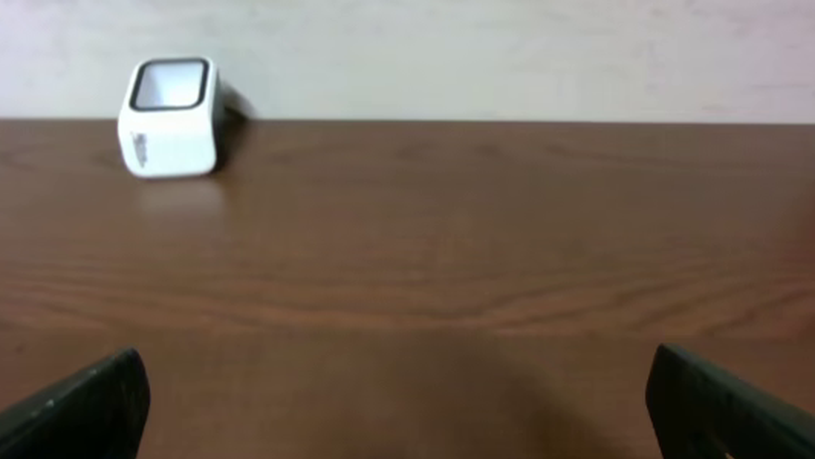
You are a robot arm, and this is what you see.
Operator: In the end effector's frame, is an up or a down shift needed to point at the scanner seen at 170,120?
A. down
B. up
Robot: A. down
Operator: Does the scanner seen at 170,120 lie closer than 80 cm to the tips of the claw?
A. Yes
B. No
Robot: A. Yes
